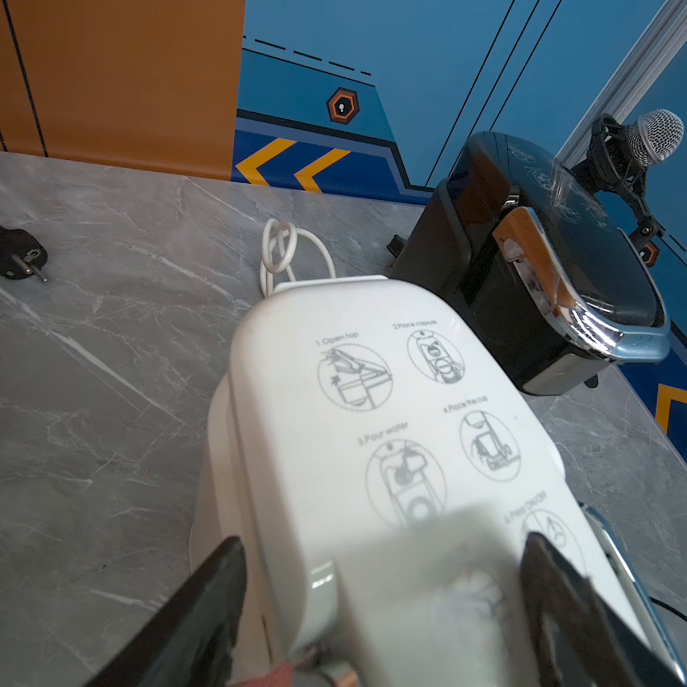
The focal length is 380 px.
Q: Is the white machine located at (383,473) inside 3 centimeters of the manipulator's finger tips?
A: Yes.
